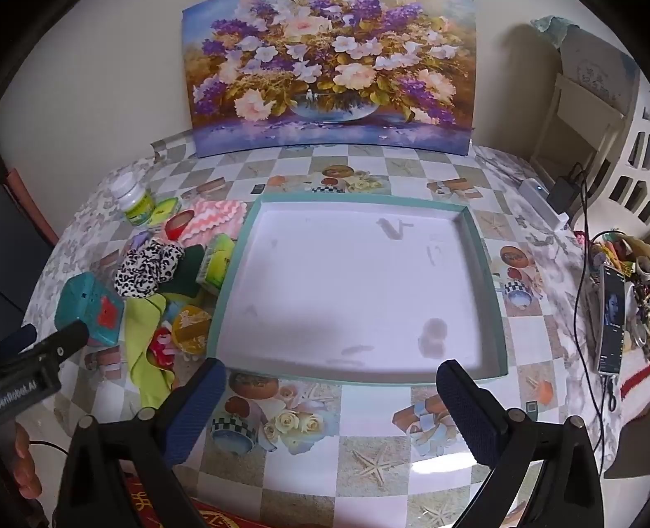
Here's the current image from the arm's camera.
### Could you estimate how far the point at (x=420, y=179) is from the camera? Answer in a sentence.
The point at (x=420, y=179) has a depth from the camera of 393 mm.

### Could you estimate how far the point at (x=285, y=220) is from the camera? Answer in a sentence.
The point at (x=285, y=220) has a depth from the camera of 348 mm.

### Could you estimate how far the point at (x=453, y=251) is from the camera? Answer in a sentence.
The point at (x=453, y=251) has a depth from the camera of 302 mm.

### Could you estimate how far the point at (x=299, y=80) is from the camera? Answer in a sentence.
The point at (x=299, y=80) has a depth from the camera of 396 mm.

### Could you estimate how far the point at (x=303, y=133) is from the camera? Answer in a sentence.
The point at (x=303, y=133) has a depth from the camera of 466 mm.

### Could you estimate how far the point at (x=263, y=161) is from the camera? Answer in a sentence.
The point at (x=263, y=161) has a depth from the camera of 455 mm.

